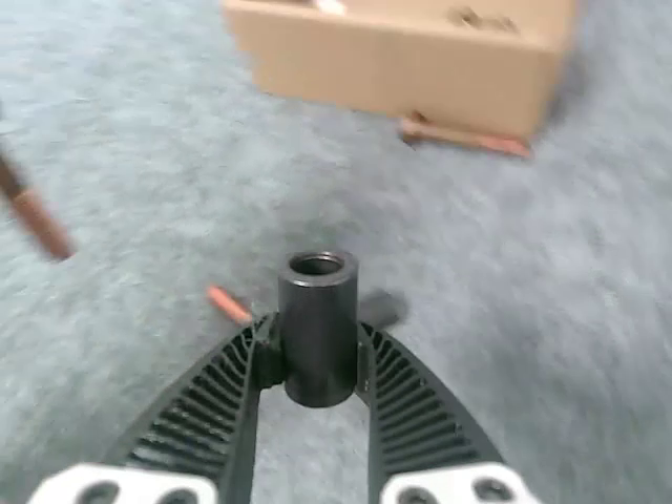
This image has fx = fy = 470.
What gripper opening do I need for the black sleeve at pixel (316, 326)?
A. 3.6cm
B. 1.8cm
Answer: B
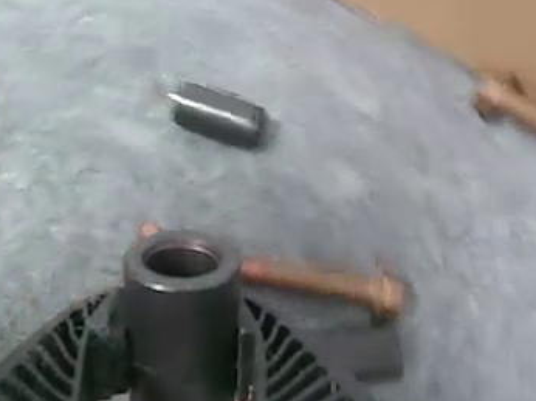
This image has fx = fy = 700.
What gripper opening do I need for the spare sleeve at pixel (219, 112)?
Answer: 1.9cm
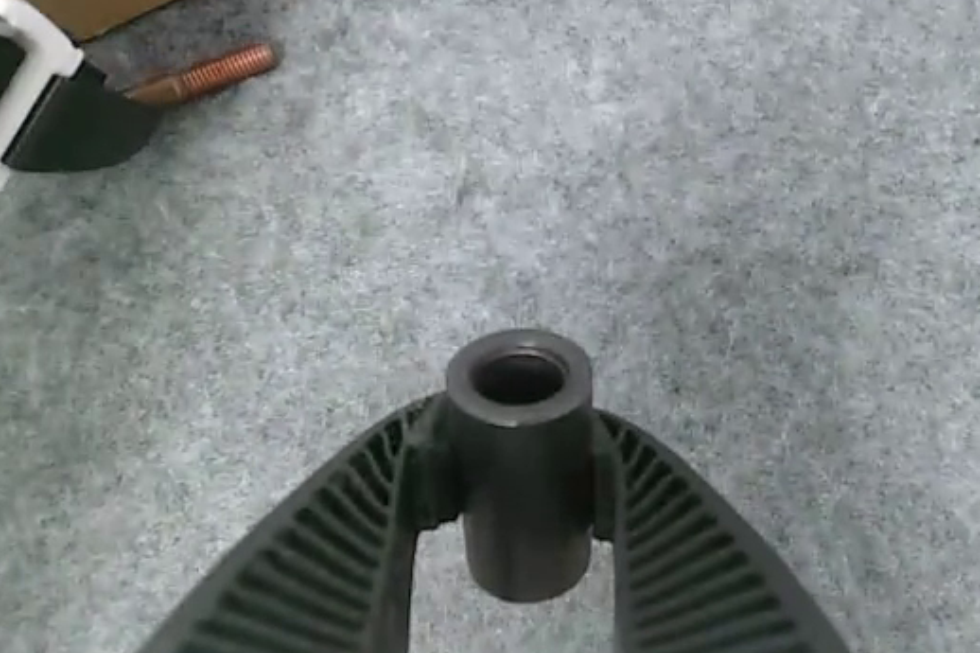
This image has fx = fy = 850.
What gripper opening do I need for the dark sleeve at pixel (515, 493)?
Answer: 2.0cm
